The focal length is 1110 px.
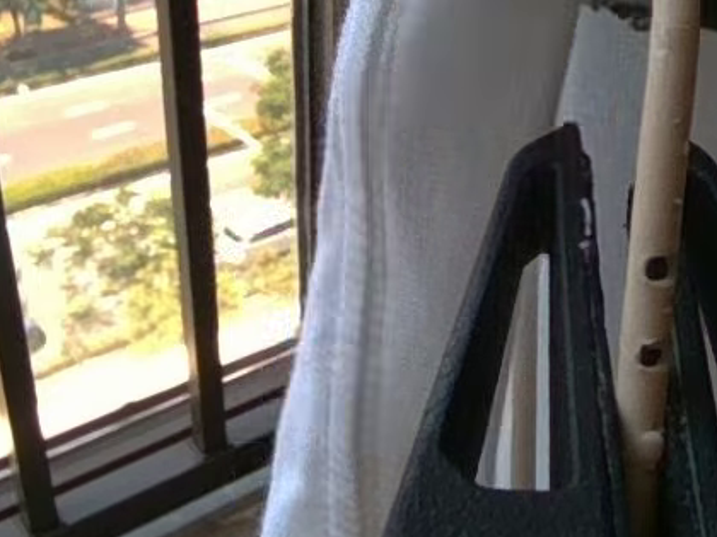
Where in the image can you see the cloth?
(425,92)

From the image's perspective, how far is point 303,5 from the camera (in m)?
0.744

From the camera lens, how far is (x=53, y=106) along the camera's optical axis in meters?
0.658

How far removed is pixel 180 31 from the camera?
665 millimetres

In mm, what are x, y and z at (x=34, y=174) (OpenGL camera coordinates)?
(-185, 56, -675)

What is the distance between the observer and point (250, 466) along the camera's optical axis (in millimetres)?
856

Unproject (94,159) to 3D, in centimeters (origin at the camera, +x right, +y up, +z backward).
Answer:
(-15.7, 6.7, -69.8)

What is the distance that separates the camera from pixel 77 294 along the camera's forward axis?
74.2 centimetres

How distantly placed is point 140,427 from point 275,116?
0.817ft

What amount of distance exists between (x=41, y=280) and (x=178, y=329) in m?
0.113

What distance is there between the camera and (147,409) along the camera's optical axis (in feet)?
2.720

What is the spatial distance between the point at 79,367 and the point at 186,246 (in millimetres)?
120

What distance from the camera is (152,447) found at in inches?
33.23

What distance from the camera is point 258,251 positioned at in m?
0.836
